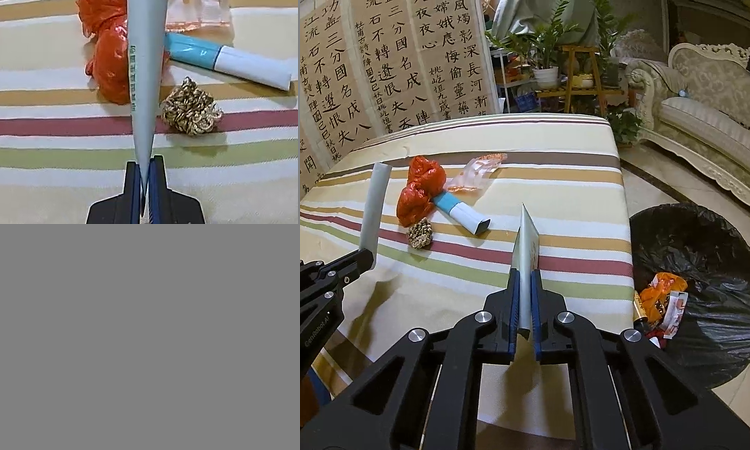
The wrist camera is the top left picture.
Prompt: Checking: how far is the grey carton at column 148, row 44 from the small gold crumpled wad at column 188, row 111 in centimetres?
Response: about 5.3 cm

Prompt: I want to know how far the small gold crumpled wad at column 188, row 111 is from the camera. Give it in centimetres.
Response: about 16.5 cm

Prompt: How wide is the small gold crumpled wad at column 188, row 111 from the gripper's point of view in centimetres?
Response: about 2.9 cm

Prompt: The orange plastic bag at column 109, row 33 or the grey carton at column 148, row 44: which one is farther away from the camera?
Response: the orange plastic bag

